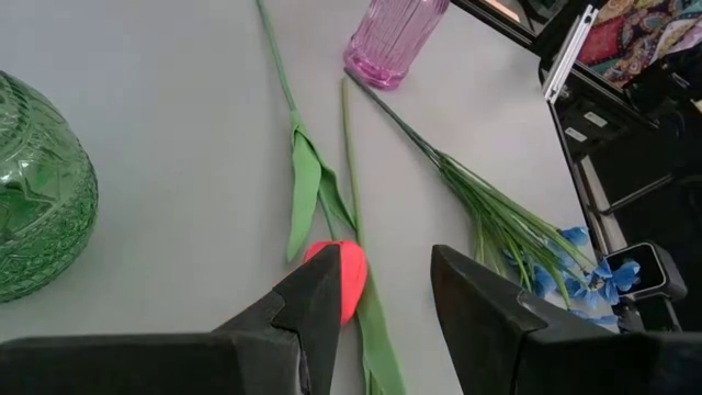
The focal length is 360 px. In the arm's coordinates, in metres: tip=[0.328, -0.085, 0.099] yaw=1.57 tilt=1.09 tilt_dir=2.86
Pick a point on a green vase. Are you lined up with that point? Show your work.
Green vase: pixel (33, 209)
Spot straight below the gripper: (283, 350)
Error right in the image: about -0.103 m
Error up in the image: about 0.014 m
Image right, in the arm's axes = (cos(yaw), sin(yaw)) = (cos(1.57), sin(1.57)) = (0.001, 1.000)
Image up, in the arm's axes = (-sin(yaw), cos(yaw)) = (-1.000, 0.001)
Move = error right * image right + error up * image up = -0.103 * (0.001, 1.000) + 0.014 * (-1.000, 0.001) = (-0.014, -0.103) m
Target = tip + move = (0.328, -0.085) + (-0.014, -0.103) = (0.314, -0.188) m
Length of the move = sqrt((-0.014)^2 + (-0.103)^2) = 0.104 m
Lined up (within 0.02 m)? 0.104 >= 0.02, so no
